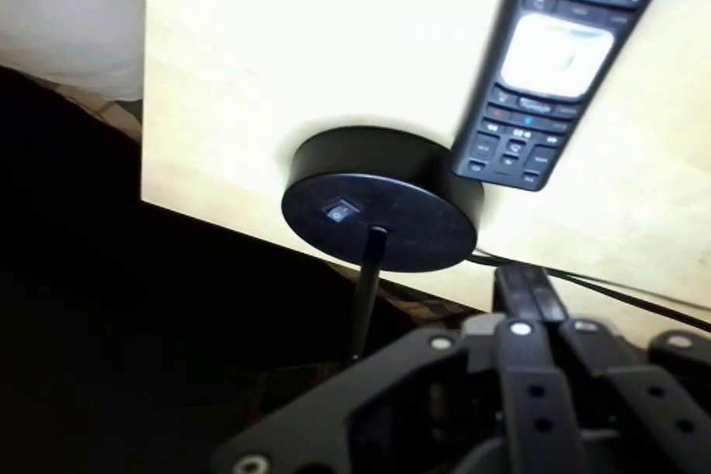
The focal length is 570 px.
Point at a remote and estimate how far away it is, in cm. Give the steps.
Location: (552, 64)
Edge pixels: (494, 29), (596, 88)
Apparent size = sqrt((596 - 494)^2 + (88 - 29)^2) = 118 px
Actual size ≈ 4.6 cm
Distance = focal length * actual size / apparent size = 570 * 4.6 / 118 = 22.2 cm
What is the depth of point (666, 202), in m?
0.32
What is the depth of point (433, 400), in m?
0.12
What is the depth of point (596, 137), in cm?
28.1
